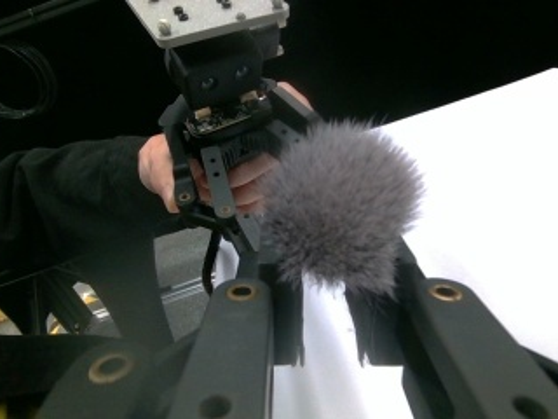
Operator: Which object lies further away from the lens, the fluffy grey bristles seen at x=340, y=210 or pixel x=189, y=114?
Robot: Pixel x=189, y=114
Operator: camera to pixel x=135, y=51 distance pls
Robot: 109.1 cm
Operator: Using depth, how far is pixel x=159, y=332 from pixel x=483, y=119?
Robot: 50.2 cm
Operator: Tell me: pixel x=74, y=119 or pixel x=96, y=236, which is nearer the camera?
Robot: Pixel x=96, y=236
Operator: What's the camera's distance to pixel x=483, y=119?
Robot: 46.0 cm
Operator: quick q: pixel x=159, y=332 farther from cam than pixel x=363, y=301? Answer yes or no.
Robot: Yes
